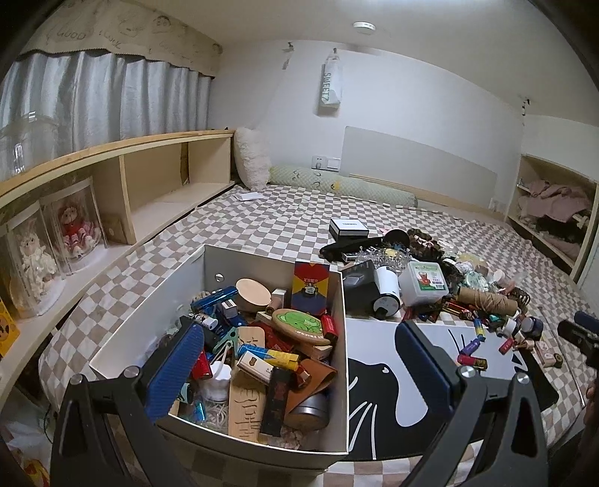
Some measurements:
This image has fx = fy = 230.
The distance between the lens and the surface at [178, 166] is 100.8 cm.
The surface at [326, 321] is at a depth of 34.1 cm.
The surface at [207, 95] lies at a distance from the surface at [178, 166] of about 56.2 cm.
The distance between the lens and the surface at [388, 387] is 31.2 cm.
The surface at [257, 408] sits 21.3 cm from the camera.
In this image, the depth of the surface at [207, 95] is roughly 111.1 cm.
